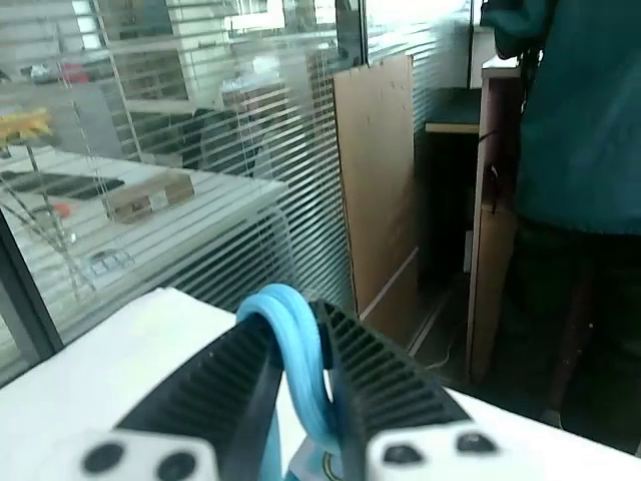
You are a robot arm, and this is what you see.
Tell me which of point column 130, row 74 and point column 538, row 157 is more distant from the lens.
point column 538, row 157
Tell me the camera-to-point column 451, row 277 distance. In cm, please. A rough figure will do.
216 cm
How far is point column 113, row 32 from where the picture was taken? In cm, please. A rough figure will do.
69 cm
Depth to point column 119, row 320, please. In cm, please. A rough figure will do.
71 cm
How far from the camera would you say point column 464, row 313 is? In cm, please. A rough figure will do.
193 cm
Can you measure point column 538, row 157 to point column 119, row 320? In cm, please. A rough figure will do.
81 cm
